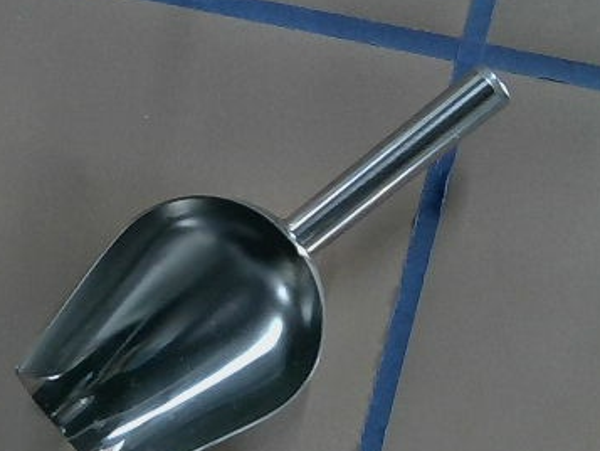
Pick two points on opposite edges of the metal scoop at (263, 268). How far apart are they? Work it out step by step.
Actual size ≈ 23.9 cm
Edge pixels: (60, 432), (499, 79)
Size in the image = √((499 - 60)² + (432 - 79)²) = 563 px
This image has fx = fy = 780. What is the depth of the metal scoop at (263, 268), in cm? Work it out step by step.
Depth = focal length · actual size / size in the image = 780 · 23.9 / 563 = 33.1 cm
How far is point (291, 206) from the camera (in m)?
0.350
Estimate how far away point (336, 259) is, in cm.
34.9
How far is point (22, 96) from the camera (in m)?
0.364
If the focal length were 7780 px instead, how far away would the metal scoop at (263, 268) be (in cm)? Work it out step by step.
Depth = focal length · actual size / size in the image = 7780 · 23.9 / 563 = 330.3 cm
